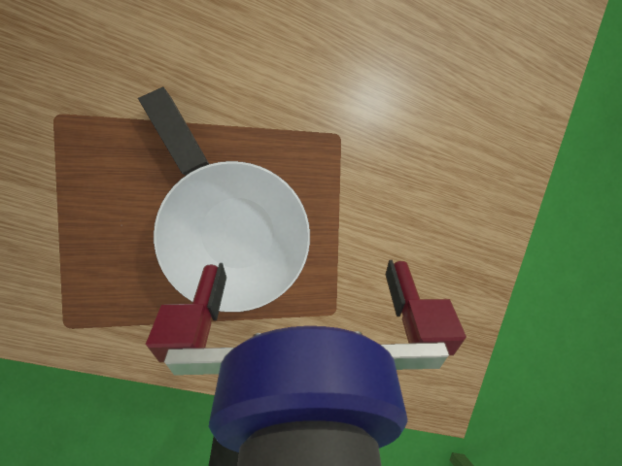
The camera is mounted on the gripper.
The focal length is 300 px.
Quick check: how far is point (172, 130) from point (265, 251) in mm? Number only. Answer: 200
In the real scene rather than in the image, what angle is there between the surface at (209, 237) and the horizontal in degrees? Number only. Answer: 0
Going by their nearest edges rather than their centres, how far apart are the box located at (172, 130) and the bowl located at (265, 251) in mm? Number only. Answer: 18
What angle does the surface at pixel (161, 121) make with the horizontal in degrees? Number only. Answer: 0
